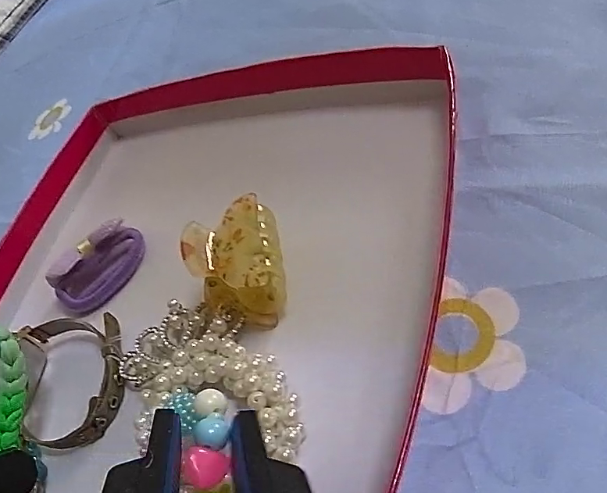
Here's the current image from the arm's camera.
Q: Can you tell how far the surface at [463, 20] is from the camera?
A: Approximately 235 mm.
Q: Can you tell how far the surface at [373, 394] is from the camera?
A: Approximately 141 mm.
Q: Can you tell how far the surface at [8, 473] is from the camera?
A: Approximately 134 mm.
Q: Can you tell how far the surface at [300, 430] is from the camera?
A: Approximately 134 mm.
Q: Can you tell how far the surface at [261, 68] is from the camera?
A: Approximately 229 mm.
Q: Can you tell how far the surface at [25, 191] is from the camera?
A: Approximately 291 mm.
